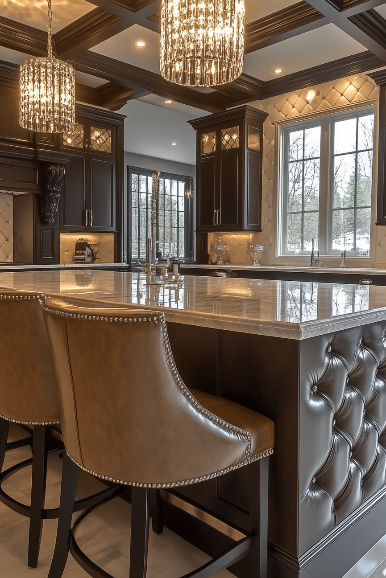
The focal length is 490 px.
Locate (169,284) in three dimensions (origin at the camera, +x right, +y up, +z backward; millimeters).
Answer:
(-120, 24, -2443)

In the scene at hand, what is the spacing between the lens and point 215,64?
2.45 meters

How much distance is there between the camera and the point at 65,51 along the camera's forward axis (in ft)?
14.7

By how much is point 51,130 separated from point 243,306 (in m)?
2.49

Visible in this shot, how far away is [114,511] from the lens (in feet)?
6.36

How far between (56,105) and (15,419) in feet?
7.82

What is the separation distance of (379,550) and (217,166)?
5194mm

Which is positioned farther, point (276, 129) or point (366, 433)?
point (276, 129)

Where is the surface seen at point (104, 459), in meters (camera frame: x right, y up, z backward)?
(-0.22, -0.42, -1.18)

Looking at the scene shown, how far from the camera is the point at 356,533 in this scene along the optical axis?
1.62 m

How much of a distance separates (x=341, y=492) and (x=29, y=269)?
172 inches

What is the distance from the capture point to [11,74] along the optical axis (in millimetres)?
5022

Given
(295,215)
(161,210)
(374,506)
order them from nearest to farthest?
1. (374,506)
2. (295,215)
3. (161,210)

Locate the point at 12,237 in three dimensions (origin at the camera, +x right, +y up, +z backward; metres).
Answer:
(-2.13, 0.60, -5.68)

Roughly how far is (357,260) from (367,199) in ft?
2.23

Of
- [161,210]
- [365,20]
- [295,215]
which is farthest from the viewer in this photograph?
[161,210]

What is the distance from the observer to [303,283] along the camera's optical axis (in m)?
2.55

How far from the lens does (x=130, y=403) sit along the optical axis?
3.66ft

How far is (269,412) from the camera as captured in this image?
1433 mm

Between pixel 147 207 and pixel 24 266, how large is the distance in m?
4.95

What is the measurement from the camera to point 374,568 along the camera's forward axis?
1.61 metres

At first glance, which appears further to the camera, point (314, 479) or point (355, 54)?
point (355, 54)

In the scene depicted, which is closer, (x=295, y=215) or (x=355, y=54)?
(x=355, y=54)
